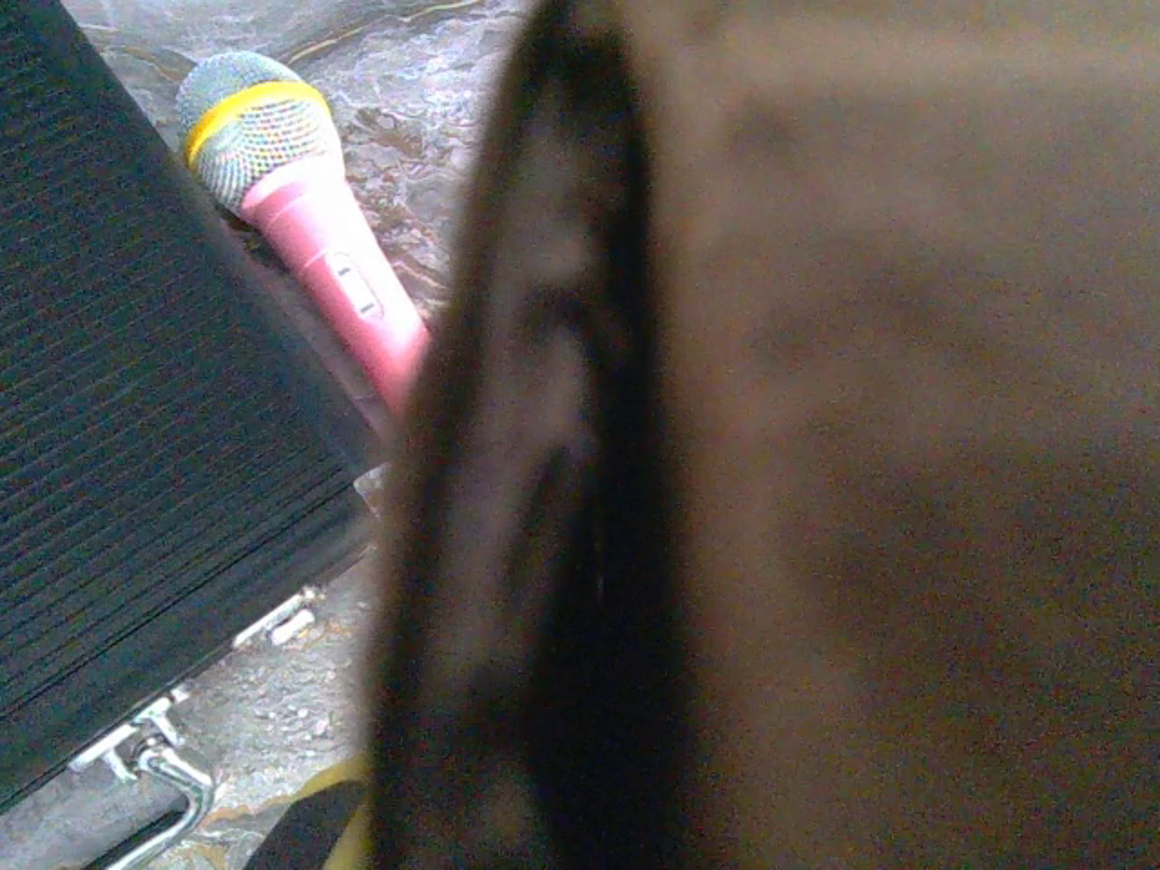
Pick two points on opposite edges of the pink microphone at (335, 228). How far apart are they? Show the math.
Actual span ≈ 11.4 cm
Opposite edges: (198, 64), (427, 339)
Apparent span = √((427 - 198)² + (339 - 64)²) = 358 px
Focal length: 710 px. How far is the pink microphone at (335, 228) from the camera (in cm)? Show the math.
Depth = focal length × actual span / apparent span = 710 × 11.4 / 358 = 22.6 cm
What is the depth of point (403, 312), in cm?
24.7
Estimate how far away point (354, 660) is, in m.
0.246
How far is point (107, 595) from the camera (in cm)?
17.6
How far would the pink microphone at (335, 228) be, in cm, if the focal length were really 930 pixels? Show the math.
Depth = focal length × actual span / apparent span = 930 × 11.4 / 358 = 29.6 cm
